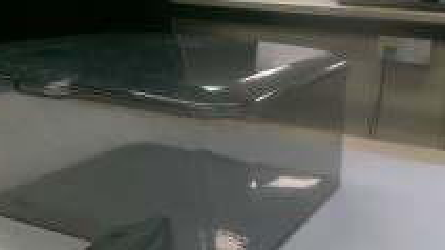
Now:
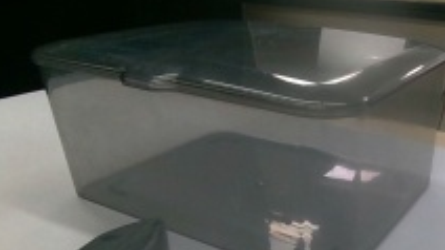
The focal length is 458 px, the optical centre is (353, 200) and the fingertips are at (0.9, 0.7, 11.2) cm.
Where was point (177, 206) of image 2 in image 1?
[86, 215]
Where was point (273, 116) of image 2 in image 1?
[168, 118]
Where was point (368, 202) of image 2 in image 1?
[269, 200]
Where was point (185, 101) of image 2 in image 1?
[83, 108]
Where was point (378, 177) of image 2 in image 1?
[279, 176]
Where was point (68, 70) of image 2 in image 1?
out of view
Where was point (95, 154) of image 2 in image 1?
out of view
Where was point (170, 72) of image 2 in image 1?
[65, 78]
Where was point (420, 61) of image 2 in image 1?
[318, 66]
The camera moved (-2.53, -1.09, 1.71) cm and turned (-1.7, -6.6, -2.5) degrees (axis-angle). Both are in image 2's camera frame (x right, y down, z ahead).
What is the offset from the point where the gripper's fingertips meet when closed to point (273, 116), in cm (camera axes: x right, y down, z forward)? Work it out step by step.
Match in image 1: (168, 118)
Lens distortion: small
Without the rotation = (168, 118) rotated by (1.7, 6.6, 2.5) degrees = (230, 101)
Shift in x = 230 - 273 = -43 px
Pixels from centre = 230 - 353 = -123 px
Depth = (focal length * move right - pixels from centre * move ahead) / shift = (458 * (-2.53) - (-123) * 1.71) / (-43) = (-1158.74 - (-210.33)) / (-43) = -948.41 / (-43) = 22.1 cm
Right of the camera = (x - centre x) * depth / focal length = (273 - 353) * 22.1 / 458 = -3.9 cm
Down from the camera = (y - centre y) * depth / focal length = (116 - 200) * 22.1 / 458 = -4.1 cm
Offset = (right, down, depth) - fingertips = (-3.9, -4.1, 22.1) - (0.9, 0.7, 11.2) = (-4.8, -4.8, 10.9) cm
Is that point where the fingertips would close? no
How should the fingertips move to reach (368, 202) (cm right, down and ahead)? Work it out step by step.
Match in image 1: (269, 200)
Lens distortion: small
Without the rotation = (269, 200) rotated by (1.7, 6.6, 2.5) degrees = (323, 184)
Shift in x = 323 - 368 = -45 px
Pixels from centre = 323 - 353 = -30 px
Depth = (focal length * move right - pixels from centre * move ahead) / shift = (458 * (-2.53) - (-30) * 1.71) / (-45) = (-1158.74 - (-51.3)) / (-45) = -1107.44 / (-45) = 24.6 cm
Right of the camera = (x - centre x) * depth / focal length = (368 - 353) * 24.6 / 458 = 0.8 cm
Down from the camera = (y - centre y) * depth / focal length = (202 - 200) * 24.6 / 458 = 0.1 cm
Offset = (right, down, depth) - fingertips = (0.8, 0.1, 24.6) - (0.9, 0.7, 11.2) = (-0.1, -0.6, 13.4) cm
Is that point where the fingertips would close? no
